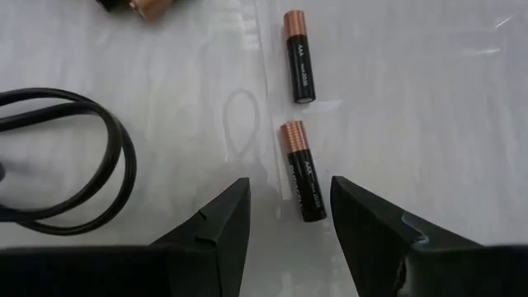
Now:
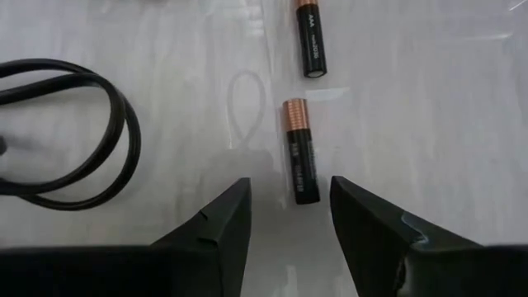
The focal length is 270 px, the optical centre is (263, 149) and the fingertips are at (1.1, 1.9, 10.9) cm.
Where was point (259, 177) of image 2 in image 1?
[257, 191]
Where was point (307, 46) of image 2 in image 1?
[296, 74]
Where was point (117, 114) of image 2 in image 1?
[113, 140]
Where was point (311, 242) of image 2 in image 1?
[310, 254]
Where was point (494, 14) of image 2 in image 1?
[483, 29]
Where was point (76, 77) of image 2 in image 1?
[73, 106]
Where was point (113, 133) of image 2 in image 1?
[110, 160]
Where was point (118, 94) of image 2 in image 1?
[115, 122]
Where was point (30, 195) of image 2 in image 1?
[28, 222]
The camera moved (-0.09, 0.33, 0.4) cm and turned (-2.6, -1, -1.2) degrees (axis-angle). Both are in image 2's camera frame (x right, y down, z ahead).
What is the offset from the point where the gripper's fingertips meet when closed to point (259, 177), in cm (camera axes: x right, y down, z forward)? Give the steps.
Match in image 1: (257, 191)
Lens distortion: small
Corrected for the turn = (257, 191) rotated by (2.6, 1, 1.2) degrees = (261, 178)
Parallax in x = 261 − 259 = 2 px, too small to triangulate
Depth by eye ≈ 11.6 cm
Right of the camera = (x − centre x) × depth / focal length = (259 − 263) × 11.6 / 270 = -0.2 cm
Down from the camera = (y − centre y) × depth / focal length = (177 − 149) × 11.6 / 270 = 1.2 cm
From the fingertips = (right, down, depth) − fingertips = (-0.2, 1.2, 11.6) − (1.1, 1.9, 10.9) = (-1.3, -0.7, 0.7) cm
Would closing now pinch that exact spot? maybe
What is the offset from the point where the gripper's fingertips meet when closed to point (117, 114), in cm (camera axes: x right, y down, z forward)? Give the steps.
Match in image 1: (113, 140)
Lens distortion: small
Corrected for the turn = (113, 140) rotated by (2.6, 1, 1.2) degrees = (119, 125)
Parallax in y = 125 − 114 = 11 px
Pixels from centre = 125 − 149 = -24 px
Depth = (focal length × move down − pixels from centre × move ahead) / parallax = (270 × 0.33 − (-24) × 0.4) / 11 = (89.1 − (-9.6)) / 11 = 98.7 / 11 = 9.0 cm
Right of the camera = (x − centre x) × depth / focal length = (117 − 263) × 9.0 / 270 = -4.9 cm
Down from the camera = (y − centre y) × depth / focal length = (114 − 149) × 9.0 / 270 = -1.2 cm
From the fingertips = (right, down, depth) − fingertips = (-4.9, -1.2, 9.0) − (1.1, 1.9, 10.9) = (-6.0, -3.1, -1.9) cm
Would closing now pinch that exact spot? no
